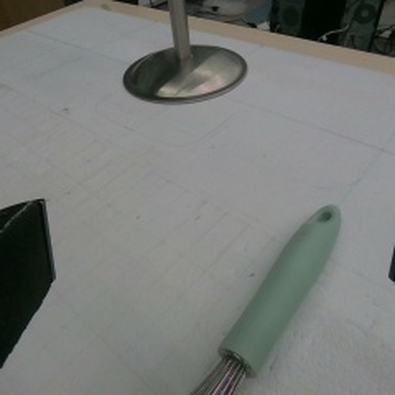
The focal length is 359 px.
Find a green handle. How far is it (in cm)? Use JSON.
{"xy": [286, 289], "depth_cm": 18.6}
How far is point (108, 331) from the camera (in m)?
0.198
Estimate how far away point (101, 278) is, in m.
0.224
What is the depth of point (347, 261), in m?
0.213
